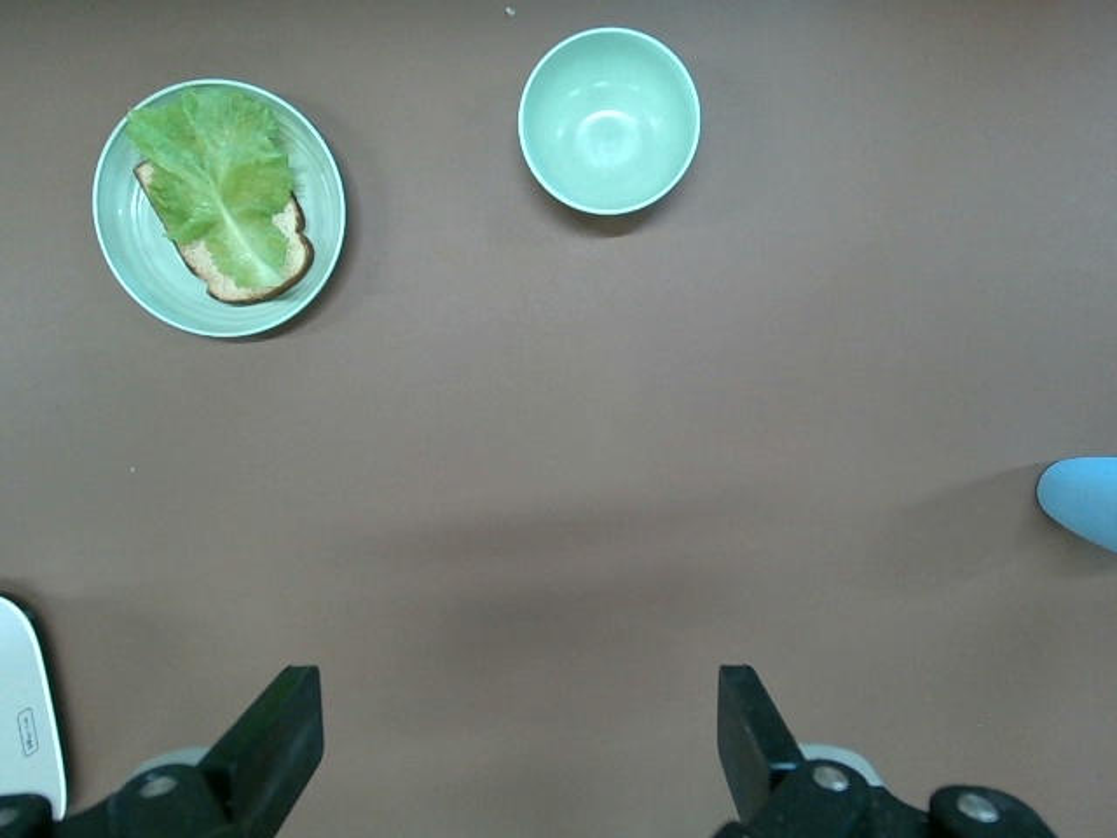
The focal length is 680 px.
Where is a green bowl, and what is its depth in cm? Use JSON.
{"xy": [611, 114], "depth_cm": 53.7}
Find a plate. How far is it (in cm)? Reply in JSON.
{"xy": [137, 248], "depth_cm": 54.5}
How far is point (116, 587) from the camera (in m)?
0.587
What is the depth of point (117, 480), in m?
0.577
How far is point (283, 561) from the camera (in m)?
0.585
